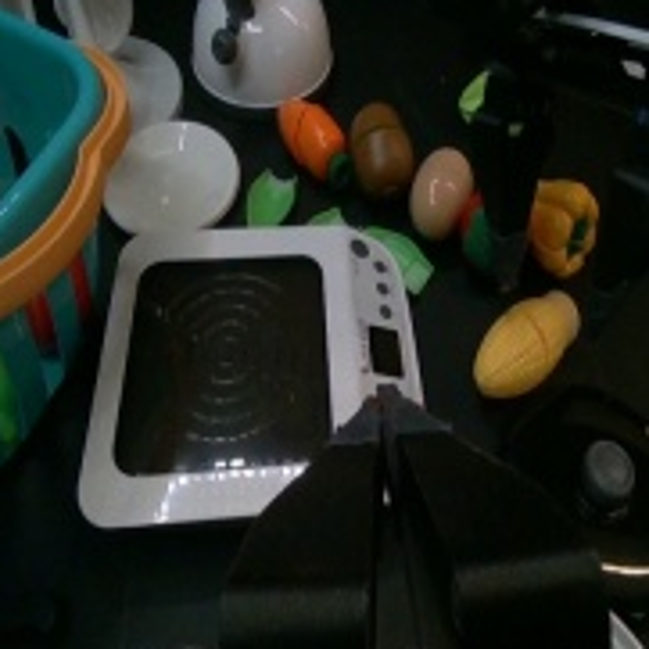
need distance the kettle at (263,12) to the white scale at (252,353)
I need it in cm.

22.9 centimeters.

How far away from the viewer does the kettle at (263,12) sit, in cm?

44.1 centimeters.

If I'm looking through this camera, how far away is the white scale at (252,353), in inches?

12.6 inches.

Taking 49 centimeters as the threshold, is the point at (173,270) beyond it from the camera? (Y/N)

N.

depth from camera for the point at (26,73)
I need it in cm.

31.1 centimeters.

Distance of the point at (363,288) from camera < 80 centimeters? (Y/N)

Y.

